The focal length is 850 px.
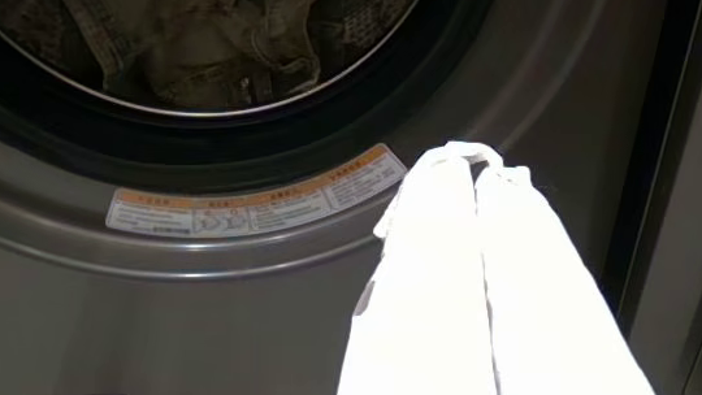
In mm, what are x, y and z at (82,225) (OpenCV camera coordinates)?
(-211, 22, 682)

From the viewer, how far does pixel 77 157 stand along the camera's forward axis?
2.162ft

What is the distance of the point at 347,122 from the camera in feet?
2.259

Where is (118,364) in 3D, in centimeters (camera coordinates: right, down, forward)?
(-20.4, 14.7, 75.4)

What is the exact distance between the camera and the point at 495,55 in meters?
0.643

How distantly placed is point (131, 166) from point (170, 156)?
33 mm

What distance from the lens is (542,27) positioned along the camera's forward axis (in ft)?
2.057

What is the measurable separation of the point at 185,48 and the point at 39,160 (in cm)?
18.4

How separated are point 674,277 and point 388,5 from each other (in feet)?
1.204

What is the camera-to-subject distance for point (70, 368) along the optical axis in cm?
75.0

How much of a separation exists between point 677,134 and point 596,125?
0.285ft

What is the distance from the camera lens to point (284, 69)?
0.758 meters

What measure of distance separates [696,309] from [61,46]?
0.618 metres

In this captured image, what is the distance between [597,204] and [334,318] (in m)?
0.249

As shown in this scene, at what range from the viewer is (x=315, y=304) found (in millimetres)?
737

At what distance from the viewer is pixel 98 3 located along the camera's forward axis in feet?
2.334

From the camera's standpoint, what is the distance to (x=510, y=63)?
644 mm

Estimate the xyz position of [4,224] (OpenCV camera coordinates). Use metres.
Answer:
(-0.262, 0.021, 0.657)
